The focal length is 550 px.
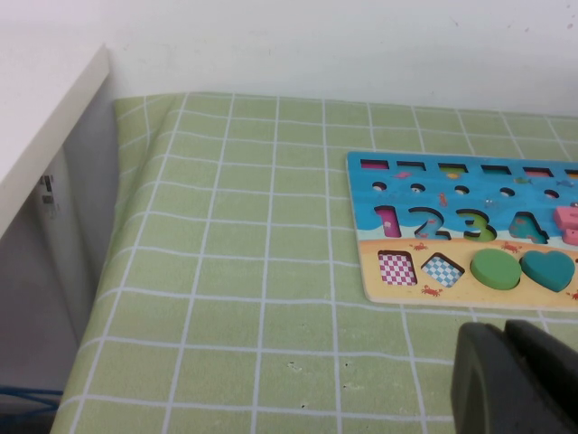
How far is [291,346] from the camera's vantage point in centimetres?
37.3

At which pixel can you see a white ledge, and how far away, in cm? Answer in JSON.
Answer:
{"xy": [45, 118], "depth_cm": 45.6}

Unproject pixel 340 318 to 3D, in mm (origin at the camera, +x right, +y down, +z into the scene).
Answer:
(42, 69, 397)

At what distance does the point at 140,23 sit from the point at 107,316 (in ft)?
1.133

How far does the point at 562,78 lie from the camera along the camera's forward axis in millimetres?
649

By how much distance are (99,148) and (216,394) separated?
1.423ft

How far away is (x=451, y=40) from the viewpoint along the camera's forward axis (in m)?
0.609

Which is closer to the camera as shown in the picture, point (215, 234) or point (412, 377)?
point (412, 377)

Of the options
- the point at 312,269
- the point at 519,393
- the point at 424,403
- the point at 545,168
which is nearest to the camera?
the point at 519,393

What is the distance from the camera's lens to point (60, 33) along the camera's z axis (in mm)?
583

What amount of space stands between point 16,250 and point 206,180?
36.6 cm

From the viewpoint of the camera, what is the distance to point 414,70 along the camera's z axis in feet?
2.072

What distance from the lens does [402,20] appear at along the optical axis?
591 mm

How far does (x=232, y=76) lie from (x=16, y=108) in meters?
0.242

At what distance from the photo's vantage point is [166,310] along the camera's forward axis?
0.383 m

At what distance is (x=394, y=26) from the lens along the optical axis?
59.5cm

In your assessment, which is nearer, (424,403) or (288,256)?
(424,403)

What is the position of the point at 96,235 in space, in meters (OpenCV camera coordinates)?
(-0.262, 0.016, 0.770)
